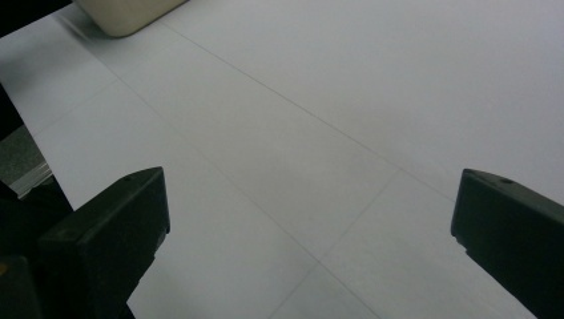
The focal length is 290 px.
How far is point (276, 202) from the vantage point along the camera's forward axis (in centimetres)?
21.7

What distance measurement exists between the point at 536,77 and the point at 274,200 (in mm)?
241

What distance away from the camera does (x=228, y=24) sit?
0.357 meters

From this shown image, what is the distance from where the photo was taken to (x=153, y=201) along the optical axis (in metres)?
0.082

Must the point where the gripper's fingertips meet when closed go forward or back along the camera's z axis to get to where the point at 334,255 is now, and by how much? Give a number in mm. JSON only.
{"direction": "forward", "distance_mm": 78}

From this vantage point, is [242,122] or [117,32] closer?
[242,122]

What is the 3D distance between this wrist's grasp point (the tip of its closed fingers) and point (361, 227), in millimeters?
104

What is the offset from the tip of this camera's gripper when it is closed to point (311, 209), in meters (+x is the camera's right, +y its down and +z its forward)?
(0.013, 0.030, 0.098)

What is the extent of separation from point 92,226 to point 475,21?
0.362m

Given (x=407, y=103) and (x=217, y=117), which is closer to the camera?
(x=407, y=103)

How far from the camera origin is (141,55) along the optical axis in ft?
1.149

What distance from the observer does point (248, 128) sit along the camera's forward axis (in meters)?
0.262

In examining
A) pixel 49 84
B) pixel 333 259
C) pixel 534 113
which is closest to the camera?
pixel 333 259

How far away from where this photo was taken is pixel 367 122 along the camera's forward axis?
24.4 cm

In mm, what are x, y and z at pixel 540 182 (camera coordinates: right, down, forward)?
(175, 16, 194)

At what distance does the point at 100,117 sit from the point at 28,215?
0.112m

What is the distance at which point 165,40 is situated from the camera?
359 mm

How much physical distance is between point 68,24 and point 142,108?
0.830 feet

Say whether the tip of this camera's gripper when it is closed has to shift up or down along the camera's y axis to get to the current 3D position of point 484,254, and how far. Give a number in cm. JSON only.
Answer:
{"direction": "down", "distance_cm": 2.0}

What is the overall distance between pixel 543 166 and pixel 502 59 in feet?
0.370

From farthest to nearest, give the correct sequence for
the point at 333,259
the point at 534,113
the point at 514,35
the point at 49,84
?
the point at 49,84 → the point at 514,35 → the point at 534,113 → the point at 333,259

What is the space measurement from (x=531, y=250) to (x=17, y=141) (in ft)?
5.465

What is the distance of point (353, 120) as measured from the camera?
248 millimetres

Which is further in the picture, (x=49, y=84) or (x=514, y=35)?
(x=49, y=84)

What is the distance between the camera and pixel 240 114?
0.272 metres

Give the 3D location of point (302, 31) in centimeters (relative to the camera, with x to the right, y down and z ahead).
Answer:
(2.4, -14.5, 32.6)

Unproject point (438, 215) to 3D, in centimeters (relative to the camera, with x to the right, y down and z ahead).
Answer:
(10.5, 3.8, 19.3)
